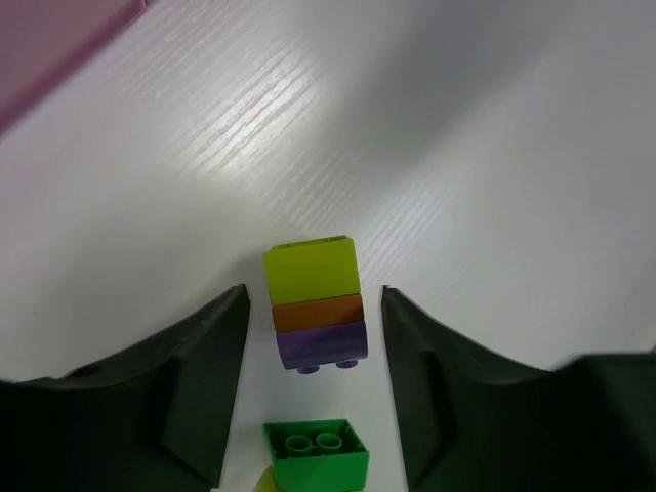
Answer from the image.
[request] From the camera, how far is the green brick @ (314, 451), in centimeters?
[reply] 19.6 cm from the camera.
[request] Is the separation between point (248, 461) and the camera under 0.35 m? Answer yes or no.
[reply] yes
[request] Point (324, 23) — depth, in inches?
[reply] I'd say 7.5 in.
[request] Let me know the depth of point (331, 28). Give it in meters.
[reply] I'd say 0.191 m.
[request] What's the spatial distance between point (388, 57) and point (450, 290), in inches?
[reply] The distance is about 5.1 in.
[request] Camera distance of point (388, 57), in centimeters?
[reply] The depth is 20.2 cm.
